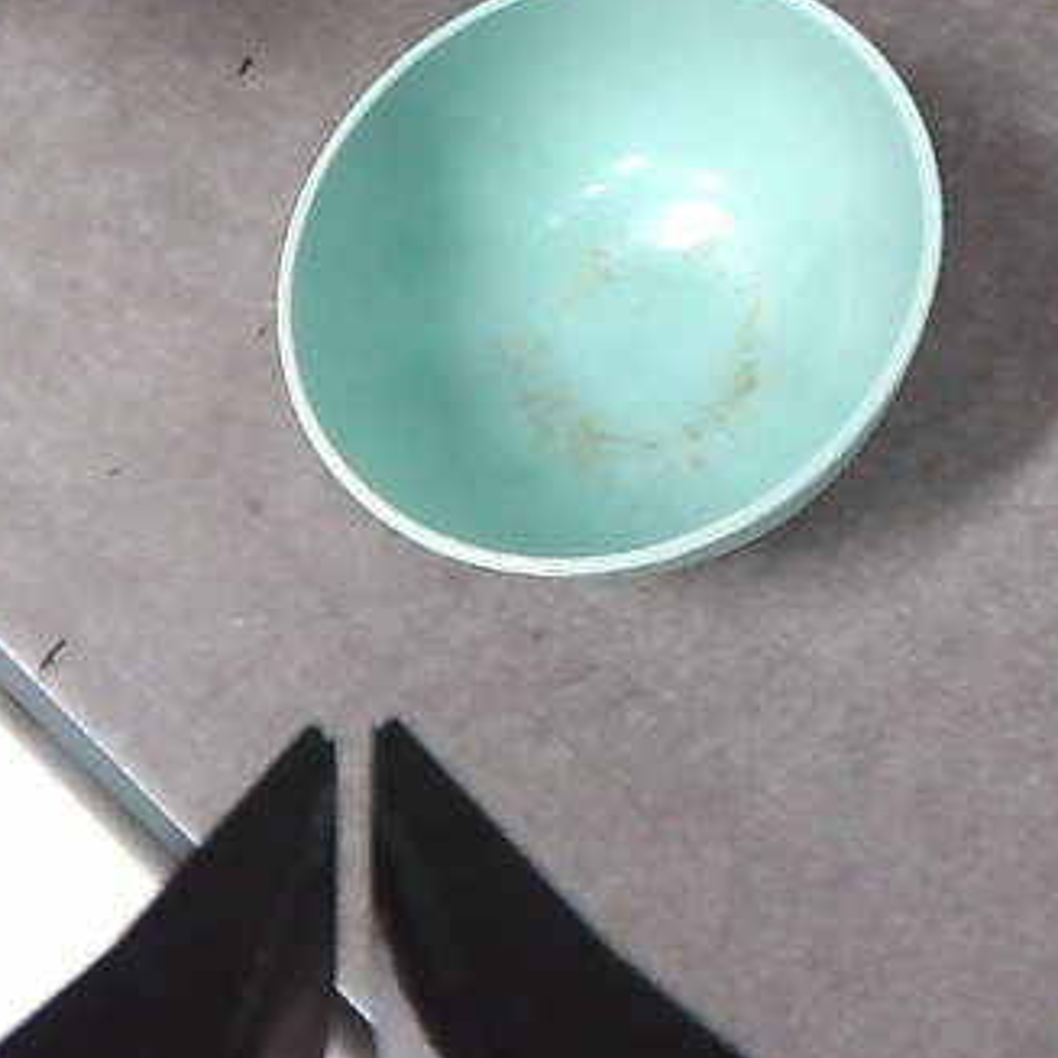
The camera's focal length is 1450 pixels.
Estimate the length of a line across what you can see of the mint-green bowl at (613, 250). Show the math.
True size ≈ 11.9 cm
Opposite edges: (283, 268), (936, 268)
Apparent size = 936 - 283 = 653 px
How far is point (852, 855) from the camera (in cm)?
26.4
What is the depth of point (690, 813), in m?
0.277
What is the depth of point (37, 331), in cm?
38.0
